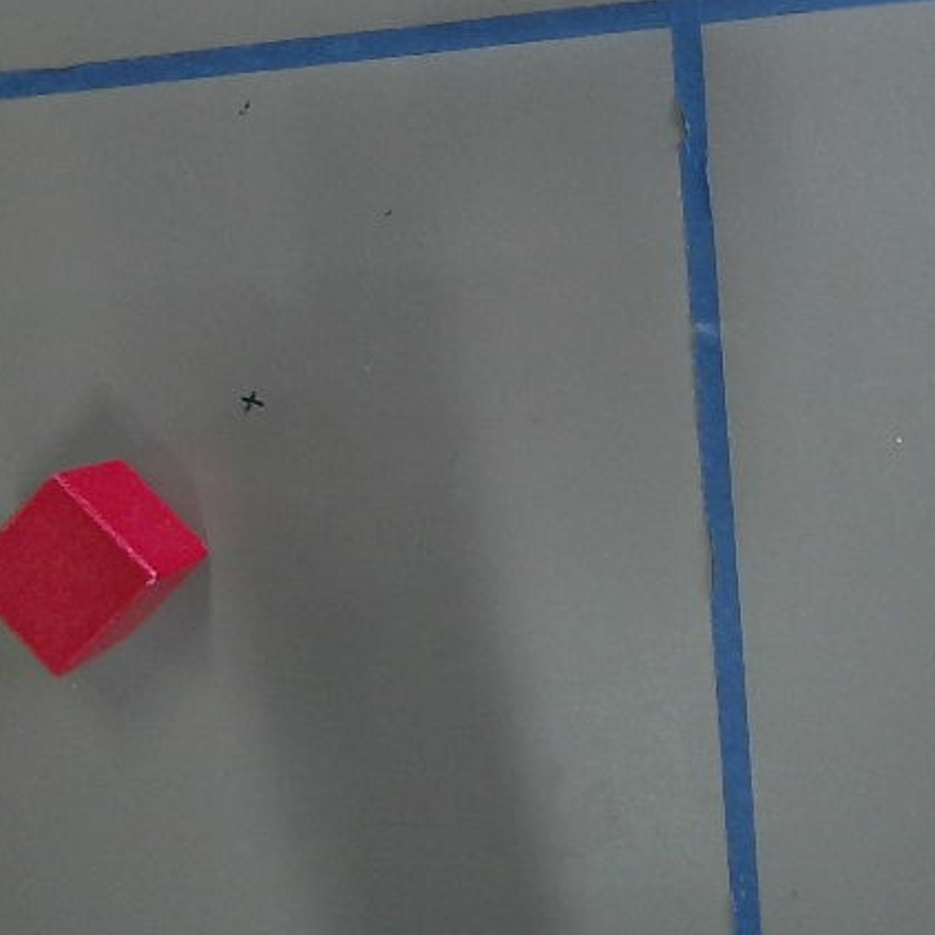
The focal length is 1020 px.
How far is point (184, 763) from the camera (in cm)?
38.4
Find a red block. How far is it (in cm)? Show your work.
Location: (89, 558)
Opposite edges: (14, 630), (153, 491)
Apparent size = √((153 - 14)² + (630 - 491)²) = 197 px
Actual size ≈ 6.5 cm
Distance = focal length · actual size / apparent size = 1020 · 6.5 / 197 = 33.7 cm
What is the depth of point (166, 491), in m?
0.380
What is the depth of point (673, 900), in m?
0.370
